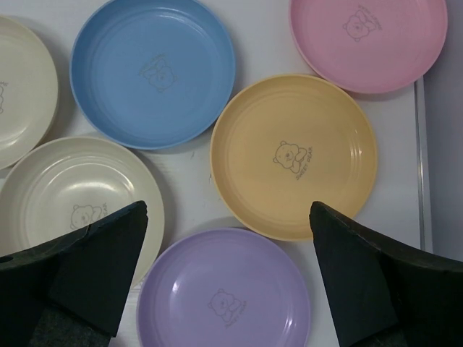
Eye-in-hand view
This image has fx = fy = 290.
If each half of the frame held a separate inventory, which half's inventory, right or left, would contain the pink plate near (370,46)?
right
Hit the cream plate near (27,71) sideways toward the nearest side edge of the frame. Which way is that, left or right?
left
Suppose a camera move to centre the pink plate near (370,46) is too large. Which side of centre will the pink plate near (370,46) end up on, right or left?
left
